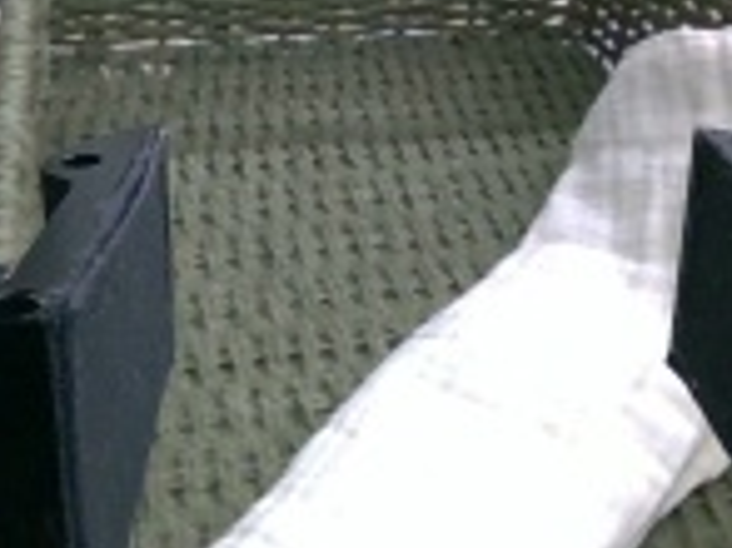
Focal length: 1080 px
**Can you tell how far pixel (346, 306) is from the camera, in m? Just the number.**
0.357

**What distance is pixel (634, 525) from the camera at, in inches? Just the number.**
10.9

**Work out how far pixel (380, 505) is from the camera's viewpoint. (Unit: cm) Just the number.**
26.6

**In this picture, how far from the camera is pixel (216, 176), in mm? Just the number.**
402

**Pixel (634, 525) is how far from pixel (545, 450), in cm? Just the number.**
2.8

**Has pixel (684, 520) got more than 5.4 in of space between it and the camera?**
Yes.

